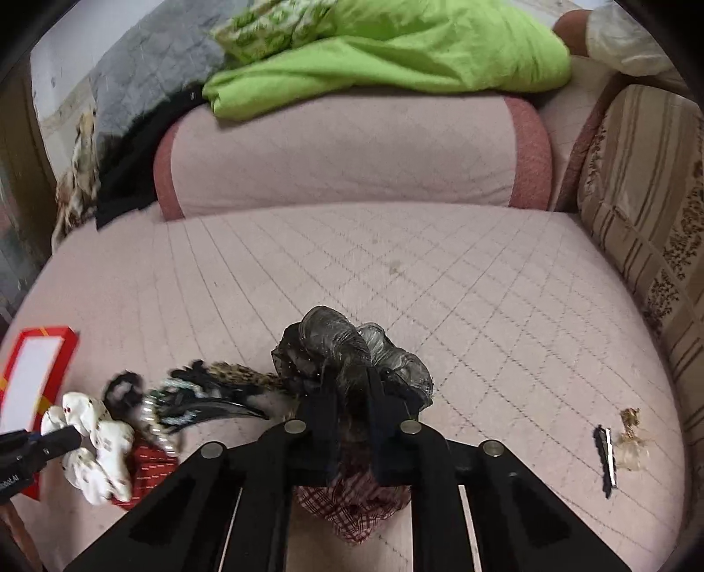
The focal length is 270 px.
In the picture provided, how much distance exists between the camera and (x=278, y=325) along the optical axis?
0.25 meters

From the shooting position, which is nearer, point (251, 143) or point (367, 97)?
point (367, 97)

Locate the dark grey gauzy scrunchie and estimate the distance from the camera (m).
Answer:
[348,348], 0.119 m

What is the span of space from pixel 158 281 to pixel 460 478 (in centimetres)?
39.6

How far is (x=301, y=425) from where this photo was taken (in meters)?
0.08

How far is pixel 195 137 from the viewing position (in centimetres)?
37.7

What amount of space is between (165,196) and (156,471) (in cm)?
51.9

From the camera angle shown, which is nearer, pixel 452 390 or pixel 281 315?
pixel 452 390

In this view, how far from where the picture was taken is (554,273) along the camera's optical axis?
0.858ft

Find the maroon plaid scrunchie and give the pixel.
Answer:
(352, 506)

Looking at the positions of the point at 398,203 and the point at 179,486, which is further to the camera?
the point at 398,203

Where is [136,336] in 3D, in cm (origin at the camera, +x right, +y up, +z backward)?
(-25.2, -4.0, -24.9)

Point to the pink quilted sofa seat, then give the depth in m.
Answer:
(396, 247), 0.311 m

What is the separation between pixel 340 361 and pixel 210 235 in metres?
0.36

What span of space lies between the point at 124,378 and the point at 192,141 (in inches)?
16.75

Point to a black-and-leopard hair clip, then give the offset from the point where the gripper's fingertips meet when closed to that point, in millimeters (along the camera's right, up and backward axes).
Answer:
(229, 387), offset (-86, -24, -45)

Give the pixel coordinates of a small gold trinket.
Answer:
[632, 440]

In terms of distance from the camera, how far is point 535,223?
13.28 inches

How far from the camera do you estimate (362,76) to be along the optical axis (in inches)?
11.71

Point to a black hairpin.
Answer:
[605,458]

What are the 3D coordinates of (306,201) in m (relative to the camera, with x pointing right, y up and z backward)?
(-0.069, 0.172, -0.428)

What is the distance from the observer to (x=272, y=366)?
21.9 centimetres

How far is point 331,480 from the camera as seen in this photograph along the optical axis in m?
0.06
